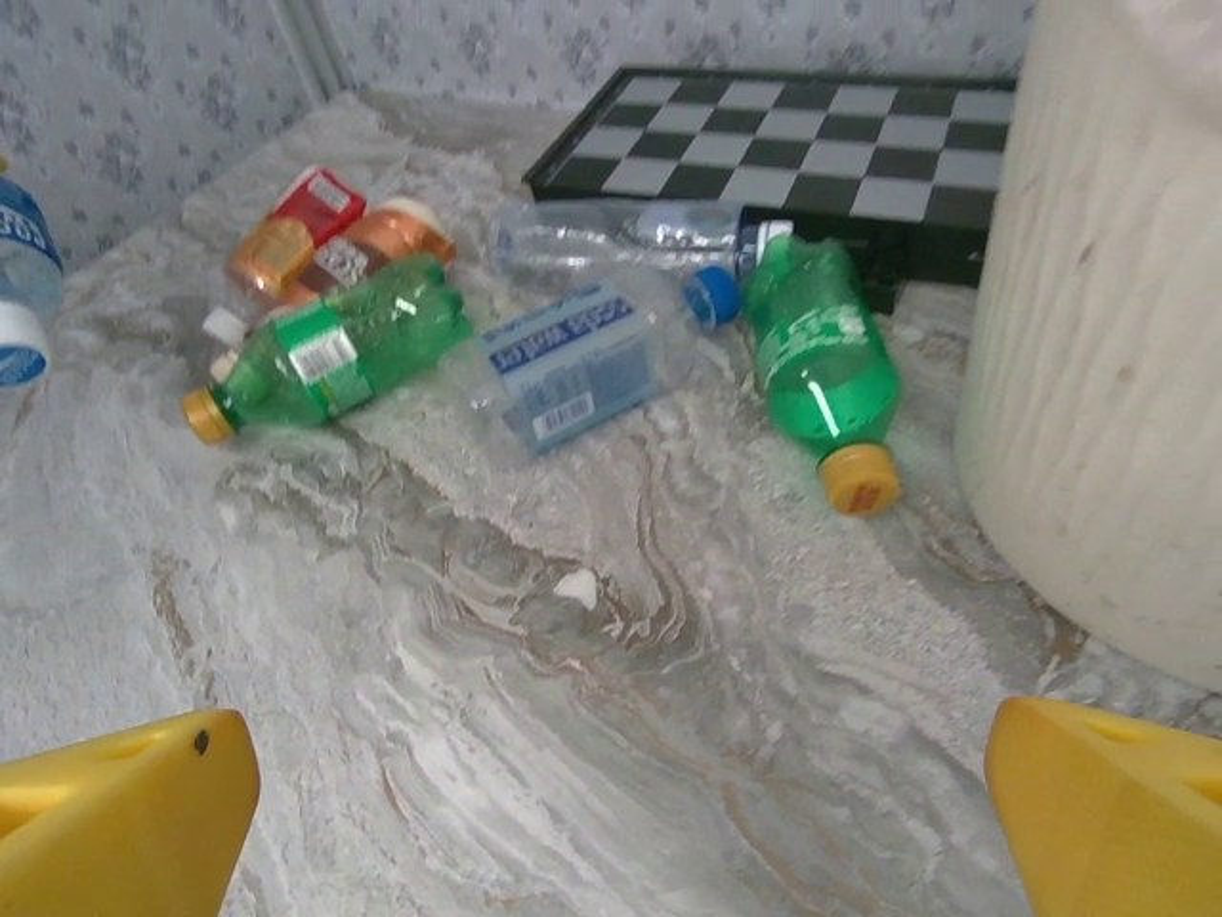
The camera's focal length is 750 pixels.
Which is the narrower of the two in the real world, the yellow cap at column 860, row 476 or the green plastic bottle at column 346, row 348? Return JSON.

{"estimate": "yellow cap"}

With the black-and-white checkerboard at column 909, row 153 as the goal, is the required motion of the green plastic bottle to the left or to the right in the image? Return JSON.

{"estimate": "right"}

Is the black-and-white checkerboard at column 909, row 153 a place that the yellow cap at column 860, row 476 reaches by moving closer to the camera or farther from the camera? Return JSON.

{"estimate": "farther"}

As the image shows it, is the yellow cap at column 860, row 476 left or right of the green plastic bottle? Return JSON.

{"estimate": "right"}

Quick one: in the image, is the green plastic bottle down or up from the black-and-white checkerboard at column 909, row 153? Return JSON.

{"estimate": "down"}

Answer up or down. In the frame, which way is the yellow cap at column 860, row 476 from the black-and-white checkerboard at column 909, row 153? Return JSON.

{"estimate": "down"}

